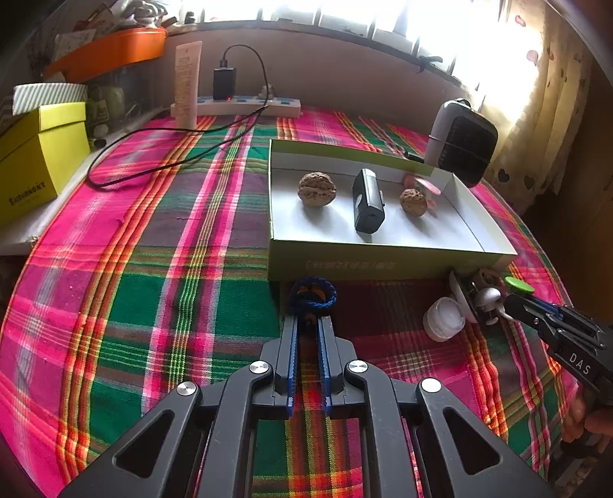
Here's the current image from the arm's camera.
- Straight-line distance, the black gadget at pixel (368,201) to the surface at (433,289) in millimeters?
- 87 millimetres
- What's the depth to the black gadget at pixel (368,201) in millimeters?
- 176 millimetres
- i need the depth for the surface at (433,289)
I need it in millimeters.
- 167 millimetres
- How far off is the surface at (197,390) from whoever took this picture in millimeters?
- 63 millimetres
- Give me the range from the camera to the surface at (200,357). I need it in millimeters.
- 110 millimetres
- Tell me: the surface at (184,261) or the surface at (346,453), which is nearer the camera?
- the surface at (346,453)
